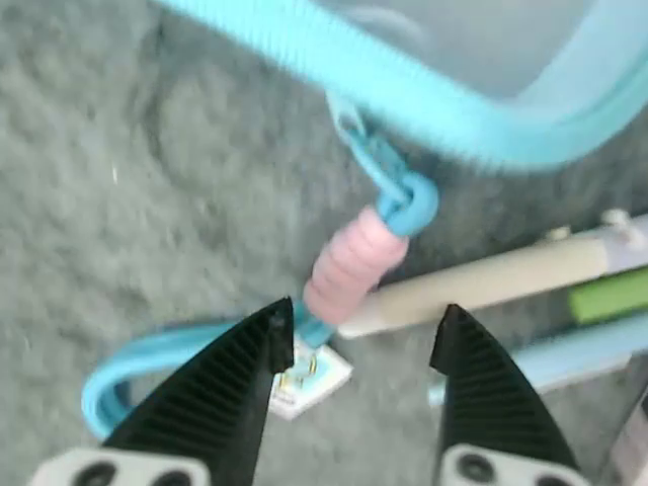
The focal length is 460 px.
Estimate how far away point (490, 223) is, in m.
0.12
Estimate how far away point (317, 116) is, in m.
0.11
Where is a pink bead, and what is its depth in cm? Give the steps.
Location: (360, 253)
Edge pixels: (327, 245), (372, 287)
Size in pixels = sqrt((372 - 327)**2 + (287 - 245)**2) = 62 px
Physical size ~ 1.6 cm
Depth = focal length * physical size / size in pixels = 460 * 1.6 / 62 = 11.9 cm
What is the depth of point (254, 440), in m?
0.10
